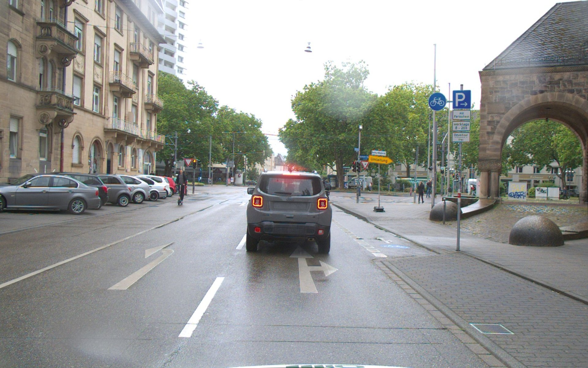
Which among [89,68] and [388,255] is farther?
[89,68]

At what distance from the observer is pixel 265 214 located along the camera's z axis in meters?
9.85

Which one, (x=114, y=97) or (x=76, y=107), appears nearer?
(x=76, y=107)

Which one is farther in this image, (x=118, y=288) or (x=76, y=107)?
(x=76, y=107)

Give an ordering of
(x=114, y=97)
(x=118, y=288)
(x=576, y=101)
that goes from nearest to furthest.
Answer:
(x=118, y=288) < (x=576, y=101) < (x=114, y=97)

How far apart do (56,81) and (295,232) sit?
26.1m

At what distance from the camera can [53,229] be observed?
14550 millimetres

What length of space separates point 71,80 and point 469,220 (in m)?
26.5

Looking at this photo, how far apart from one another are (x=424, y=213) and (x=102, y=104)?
26961mm

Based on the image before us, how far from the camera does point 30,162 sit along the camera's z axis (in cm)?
2729

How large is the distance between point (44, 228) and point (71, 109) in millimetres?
17718

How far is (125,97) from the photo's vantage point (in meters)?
42.5

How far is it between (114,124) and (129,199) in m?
15.4

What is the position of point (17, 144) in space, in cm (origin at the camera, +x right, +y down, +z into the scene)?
(-1502, -185, 2643)

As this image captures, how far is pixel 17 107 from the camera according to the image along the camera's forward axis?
1021 inches

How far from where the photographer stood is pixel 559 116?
1132 inches

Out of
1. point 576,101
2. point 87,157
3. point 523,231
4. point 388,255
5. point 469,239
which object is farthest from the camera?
point 87,157

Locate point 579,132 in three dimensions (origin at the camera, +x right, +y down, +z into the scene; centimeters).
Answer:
(1610, -264, 2833)

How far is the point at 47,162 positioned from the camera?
29.3 m

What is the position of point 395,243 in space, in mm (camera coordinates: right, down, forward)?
(2503, 1549, 12789)

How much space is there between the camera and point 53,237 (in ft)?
42.2

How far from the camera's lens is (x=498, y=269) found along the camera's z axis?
8957 mm

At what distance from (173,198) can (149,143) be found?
51.3ft
